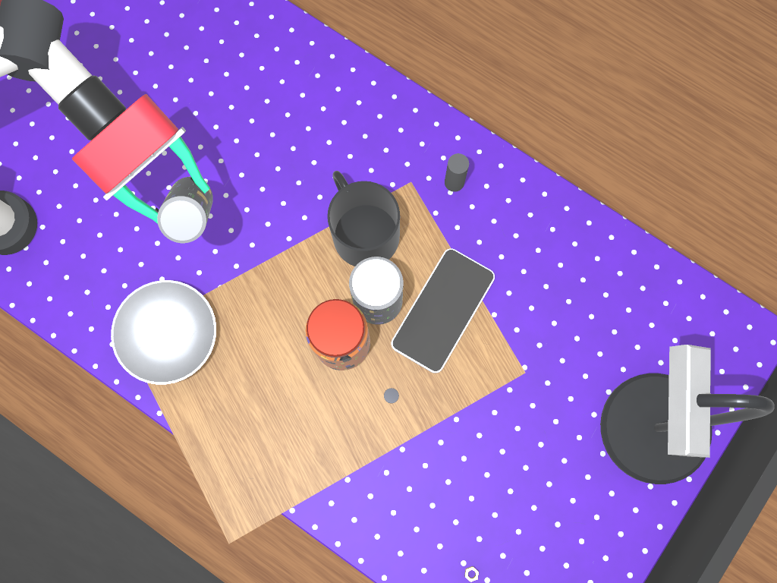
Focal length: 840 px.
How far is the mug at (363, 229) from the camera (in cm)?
108.8
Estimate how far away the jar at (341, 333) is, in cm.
99.4
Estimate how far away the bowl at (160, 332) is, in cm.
109.8
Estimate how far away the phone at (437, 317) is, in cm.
114.2
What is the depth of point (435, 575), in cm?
107.0
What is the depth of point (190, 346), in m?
1.125
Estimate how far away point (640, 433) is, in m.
1.085
